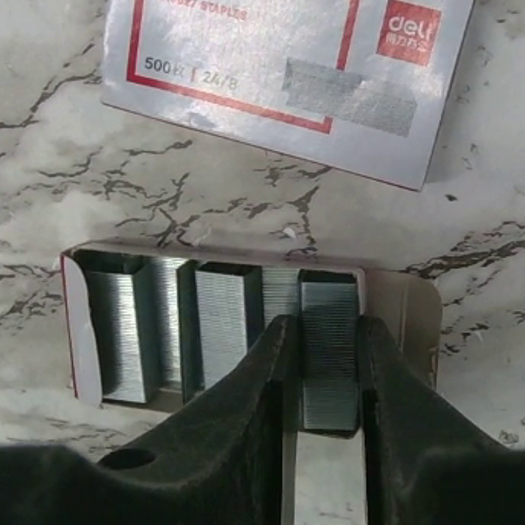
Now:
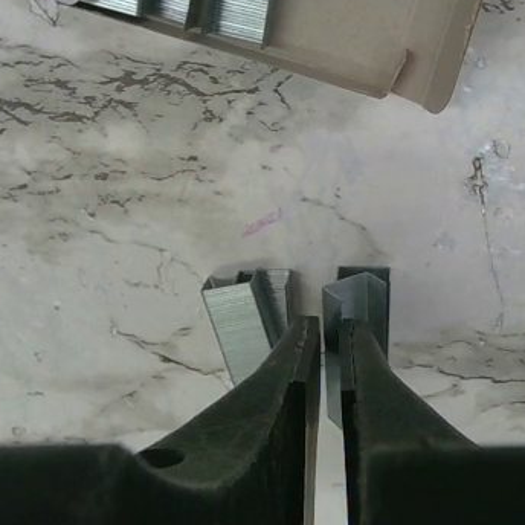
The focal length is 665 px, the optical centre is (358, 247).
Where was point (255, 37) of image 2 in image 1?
hidden
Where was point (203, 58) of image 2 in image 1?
hidden
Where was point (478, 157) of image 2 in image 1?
hidden
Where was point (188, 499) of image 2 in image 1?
on the gripper
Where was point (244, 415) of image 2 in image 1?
on the gripper
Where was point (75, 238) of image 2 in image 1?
out of view
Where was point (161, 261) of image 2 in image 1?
out of view
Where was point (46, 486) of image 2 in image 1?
on the gripper
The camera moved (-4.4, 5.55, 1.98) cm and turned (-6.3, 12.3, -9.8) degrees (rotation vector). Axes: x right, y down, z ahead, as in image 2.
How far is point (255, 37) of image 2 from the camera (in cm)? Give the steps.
Same point in image 1: hidden, so can't triangulate
Estimated depth ≈ 13.3 cm
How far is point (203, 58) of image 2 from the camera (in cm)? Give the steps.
Same point in image 1: hidden, so can't triangulate
Estimated depth ≈ 14.0 cm
